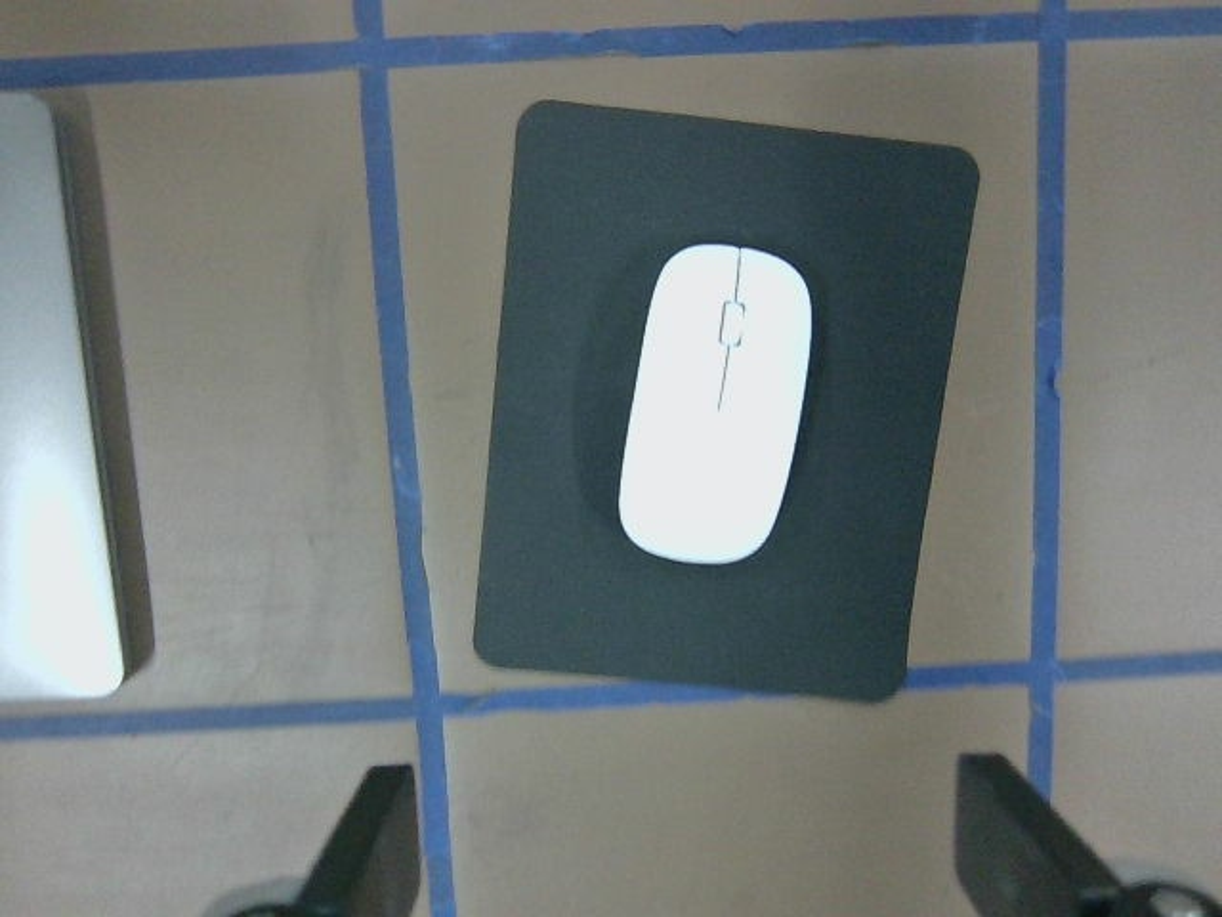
Estimate depth: the mouse. Give it in mm. Answer in a sentence. -> I'd estimate 308 mm.
What does the mouse measure across (mm)? Tell me briefly. -> Something like 58 mm.
How long is the mouse physically (mm)? Tell me briefly. -> Somewhere around 111 mm.
